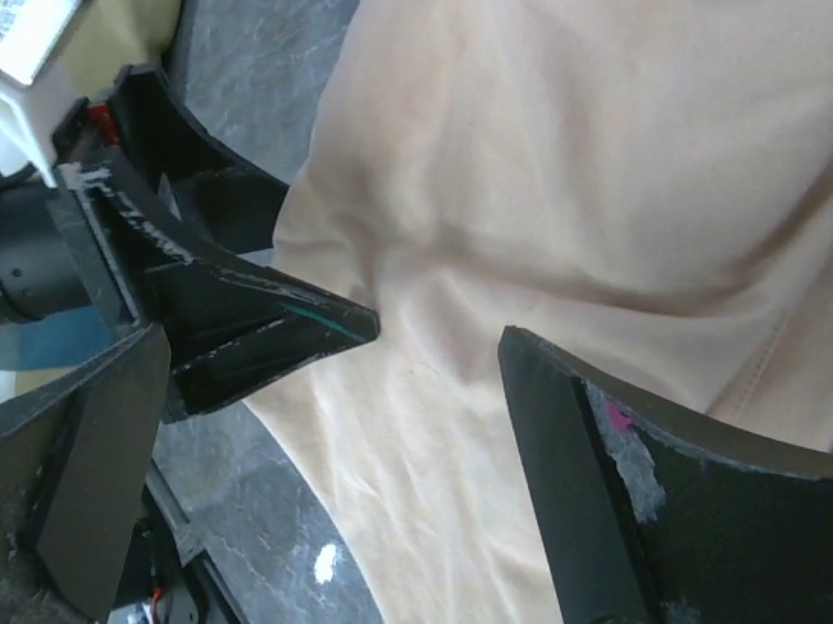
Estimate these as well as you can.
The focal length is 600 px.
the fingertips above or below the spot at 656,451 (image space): Above
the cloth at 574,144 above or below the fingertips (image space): Above
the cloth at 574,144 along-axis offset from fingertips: 5.5 cm
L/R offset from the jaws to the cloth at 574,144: Right 6.9 cm
